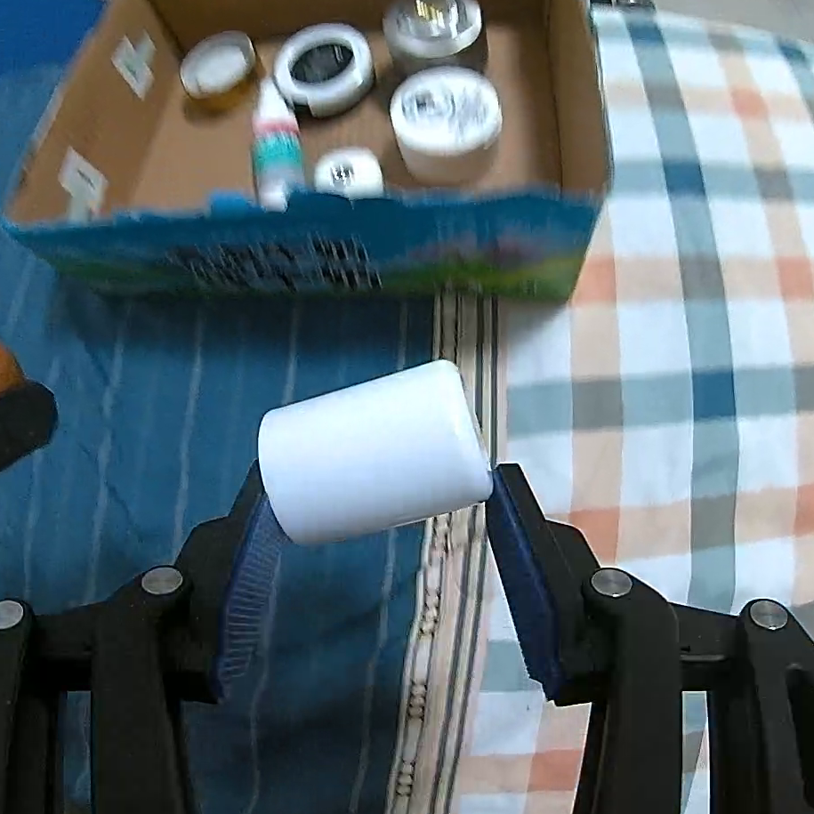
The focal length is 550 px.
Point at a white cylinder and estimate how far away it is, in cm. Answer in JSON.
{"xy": [376, 455], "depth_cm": 10.4}
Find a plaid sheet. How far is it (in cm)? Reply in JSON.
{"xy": [722, 407], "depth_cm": 26.4}
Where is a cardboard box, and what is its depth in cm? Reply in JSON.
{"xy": [133, 190], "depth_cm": 38.2}
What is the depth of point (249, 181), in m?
0.364
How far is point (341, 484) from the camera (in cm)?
10.4
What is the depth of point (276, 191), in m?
0.324
